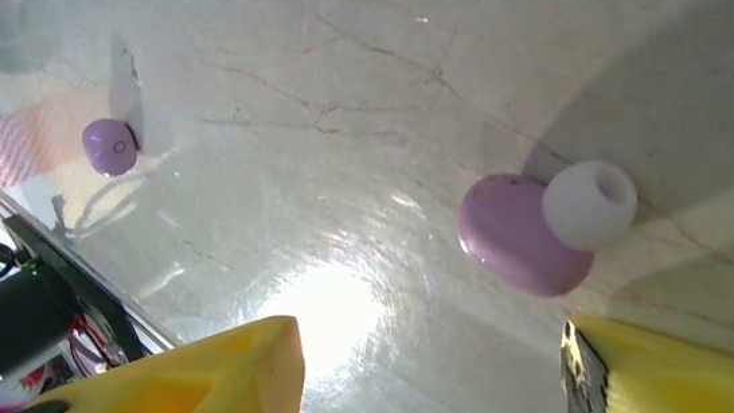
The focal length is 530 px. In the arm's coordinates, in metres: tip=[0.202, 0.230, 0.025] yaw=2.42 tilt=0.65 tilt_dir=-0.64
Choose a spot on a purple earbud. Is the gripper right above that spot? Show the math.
Purple earbud: at (109, 141)
Going straight down, the gripper lands at: (482, 288)
Error right in the picture ≈ -0.145 m
Error up in the picture ≈ -0.011 m, ignoring height (the point only appears above the landing spot because of the viewpoint)
Picture right, in the arm's axes = (cos(yaw), sin(yaw)) = (cos(2.42), sin(2.42)) = (-0.751, 0.661)
Picture up, in the arm's axes = (-sin(yaw), cos(yaw)) = (-0.661, -0.751)
Move = error right * picture right + error up * picture up = -0.145 * (-0.751, 0.661) + (-0.011) * (-0.661, -0.751) = (0.116, -0.088) m
Target = tip + move = (0.202, 0.230) + (0.116, -0.088) = (0.318, 0.142) m
Length of the move = sqrt(0.116^2 + (-0.088)^2) = 0.146 m
Lined up (within 0.02 m)? 0.146 >= 0.02, so no
